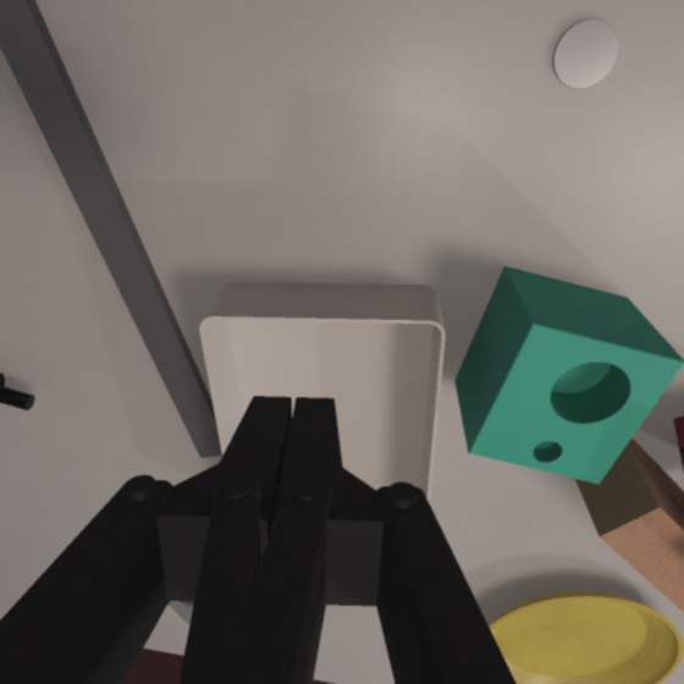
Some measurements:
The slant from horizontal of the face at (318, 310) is 90°.
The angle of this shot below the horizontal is 59°.
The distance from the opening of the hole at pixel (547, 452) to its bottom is 1 cm.
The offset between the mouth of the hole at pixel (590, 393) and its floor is 2 cm.
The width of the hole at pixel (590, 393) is 3 cm.
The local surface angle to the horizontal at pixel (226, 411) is 90°.
